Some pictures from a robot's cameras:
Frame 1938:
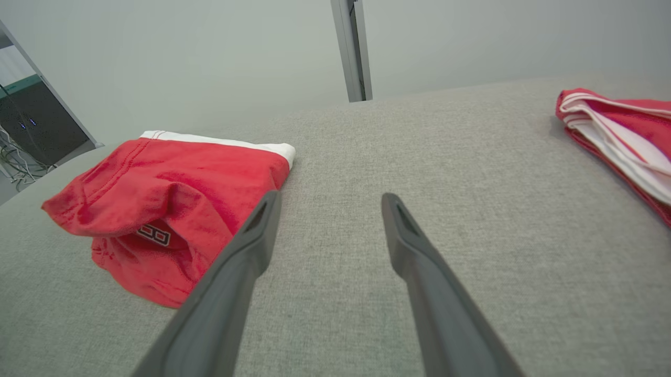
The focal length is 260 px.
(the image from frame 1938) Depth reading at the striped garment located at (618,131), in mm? 180
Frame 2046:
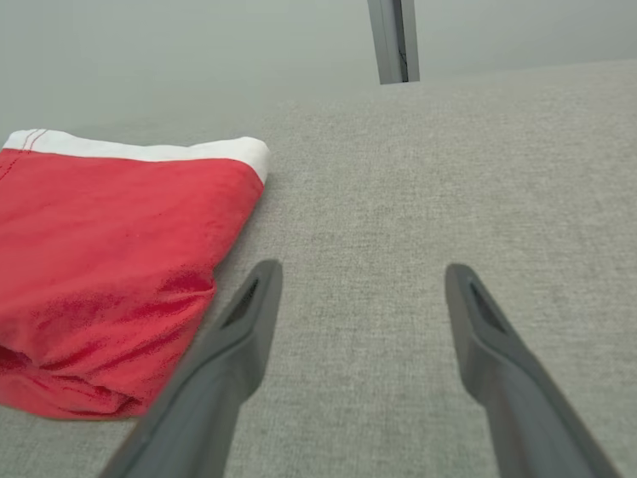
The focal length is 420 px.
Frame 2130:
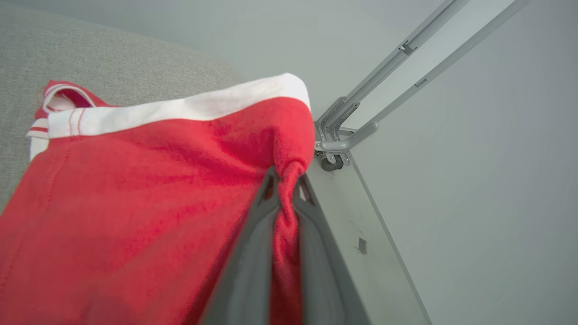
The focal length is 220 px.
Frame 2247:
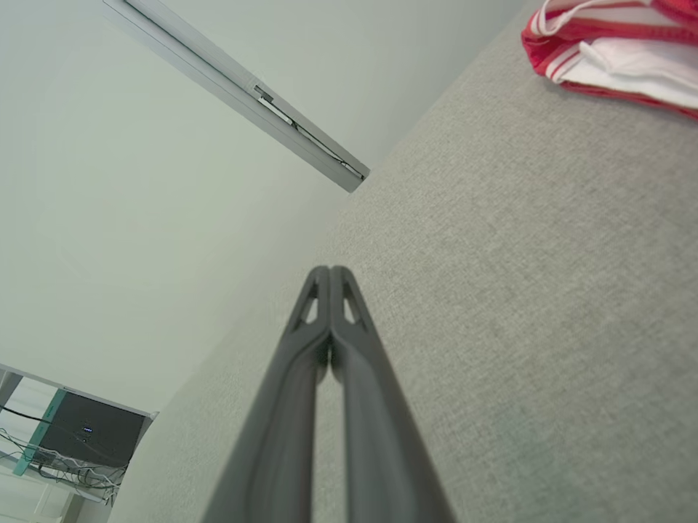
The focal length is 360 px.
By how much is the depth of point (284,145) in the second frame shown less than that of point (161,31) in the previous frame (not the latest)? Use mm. 212
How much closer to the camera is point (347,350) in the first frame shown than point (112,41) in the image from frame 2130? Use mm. 116
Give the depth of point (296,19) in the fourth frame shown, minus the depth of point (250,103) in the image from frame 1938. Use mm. -185
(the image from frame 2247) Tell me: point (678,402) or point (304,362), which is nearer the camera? point (304,362)
